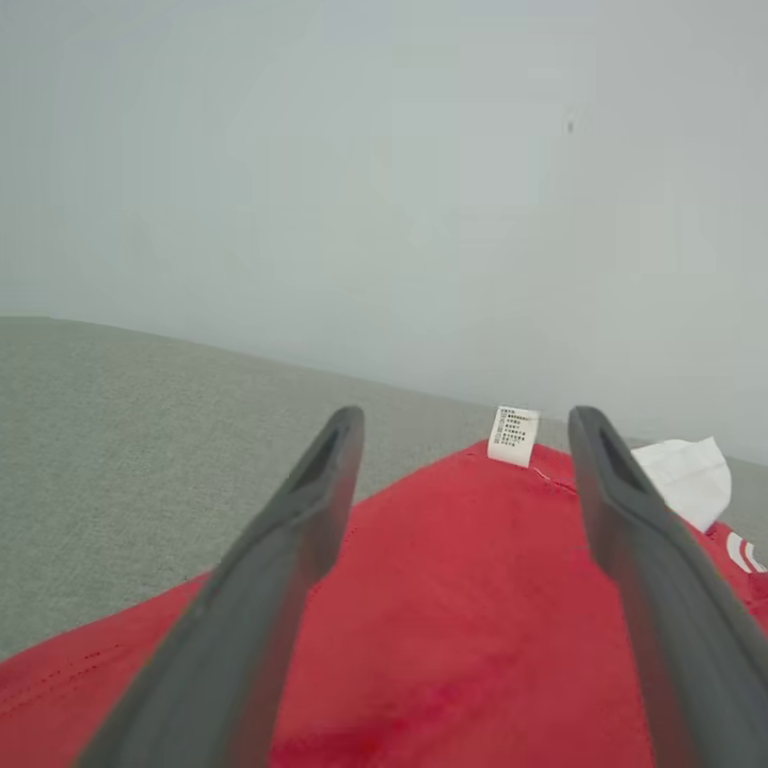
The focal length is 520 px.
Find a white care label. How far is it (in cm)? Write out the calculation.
Pixel: (514, 425)
Edges: (506, 462), (519, 409)
Span in the image = sqrt((519 - 506)^2 + (462 - 409)^2) = 55 px
Real span: about 3.1 cm
Distance = focal length * real span / span in the image = 520 * 3.1 / 55 = 29.3 cm
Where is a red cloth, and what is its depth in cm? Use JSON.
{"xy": [462, 668], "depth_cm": 21.7}
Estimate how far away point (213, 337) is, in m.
0.595
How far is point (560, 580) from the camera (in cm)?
26.6
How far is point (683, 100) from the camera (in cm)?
51.1
